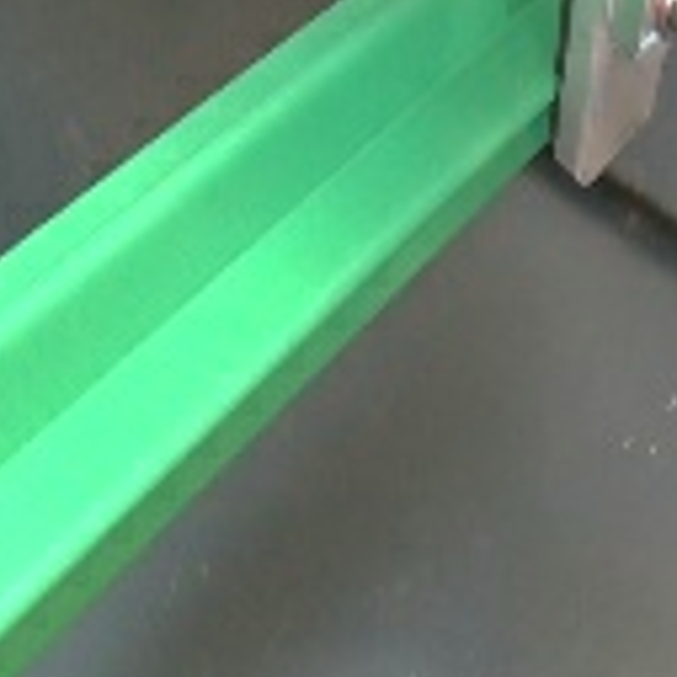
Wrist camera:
Question: Distance from camera: which is greater, the point at (434,295) or the point at (55,455)?
Answer: The point at (434,295).

Question: Estimate the camera's range to the point at (23,535).
Answer: 11.2 centimetres.

Question: 20 centimetres — is the point at (530,215) closer than that to the camera? True or false?
Answer: False.

Question: If you measured from the camera, would the point at (455,397) or the point at (87,354) be closer?
Answer: The point at (87,354).

Question: Based on this photo, what's the distance between the point at (258,258) and the point at (23,535)?
Answer: 4.1 centimetres.

Question: From the camera, how far is the point at (258,258)?
Answer: 12.6 centimetres.

Question: how far is it the point at (55,455) to the point at (434,295)
Answer: 15.7 centimetres.

